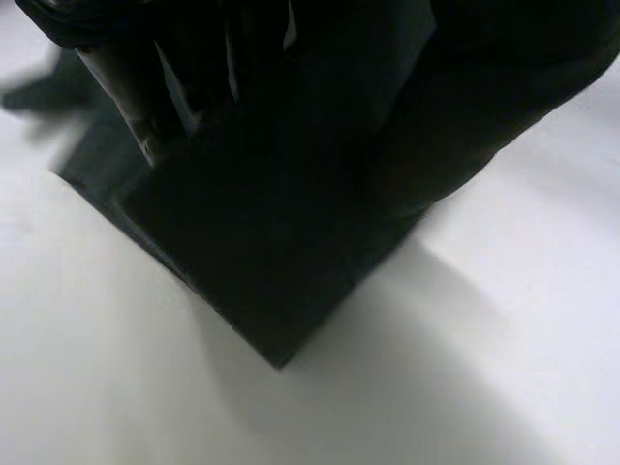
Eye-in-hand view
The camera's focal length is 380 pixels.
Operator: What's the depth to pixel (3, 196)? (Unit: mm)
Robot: Around 297 mm.
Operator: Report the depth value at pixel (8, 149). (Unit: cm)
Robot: That's 32.3 cm.
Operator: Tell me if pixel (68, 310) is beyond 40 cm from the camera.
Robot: nope
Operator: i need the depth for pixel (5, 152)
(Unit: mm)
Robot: 322 mm.
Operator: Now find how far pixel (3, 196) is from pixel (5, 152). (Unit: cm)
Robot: My estimate is 5.0 cm.
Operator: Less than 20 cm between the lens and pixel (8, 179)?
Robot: nope
